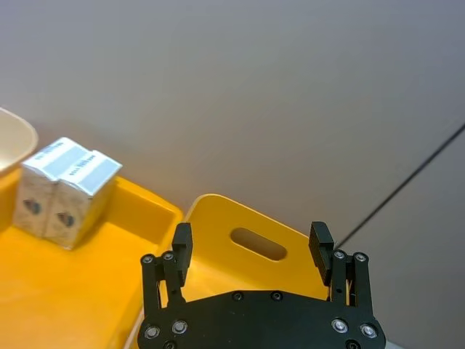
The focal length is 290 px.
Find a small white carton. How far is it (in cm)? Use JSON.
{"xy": [42, 170], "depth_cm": 26.8}
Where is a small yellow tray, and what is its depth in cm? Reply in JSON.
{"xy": [76, 298], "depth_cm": 29.5}
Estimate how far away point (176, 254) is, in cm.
15.2
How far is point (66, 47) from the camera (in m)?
0.28
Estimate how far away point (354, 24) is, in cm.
23.4
